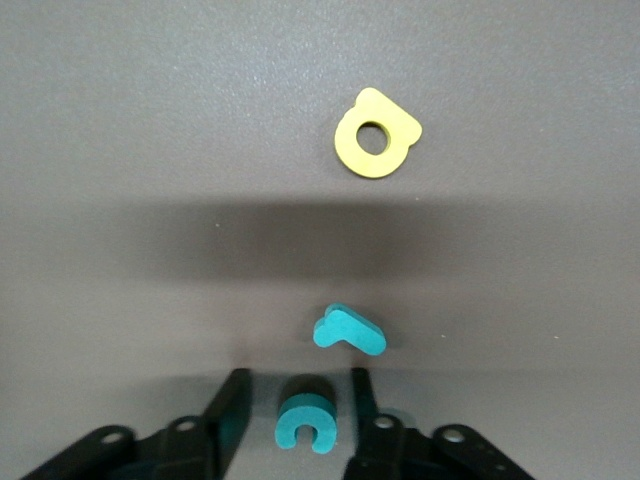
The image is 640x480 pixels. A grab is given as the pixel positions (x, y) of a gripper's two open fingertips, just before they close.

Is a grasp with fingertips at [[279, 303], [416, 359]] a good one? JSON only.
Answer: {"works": true}

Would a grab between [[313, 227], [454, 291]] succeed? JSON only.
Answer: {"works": false, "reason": "misses"}

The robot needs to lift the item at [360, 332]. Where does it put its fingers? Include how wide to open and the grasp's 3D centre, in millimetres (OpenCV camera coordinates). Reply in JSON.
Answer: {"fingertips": [[250, 319], [443, 342]], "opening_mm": 74, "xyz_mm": [10, 33, 146]}

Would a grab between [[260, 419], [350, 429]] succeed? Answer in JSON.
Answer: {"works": true}

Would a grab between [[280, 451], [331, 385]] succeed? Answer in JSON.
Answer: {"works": true}

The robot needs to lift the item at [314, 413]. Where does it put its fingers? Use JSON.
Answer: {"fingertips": [[248, 416], [363, 418]]}

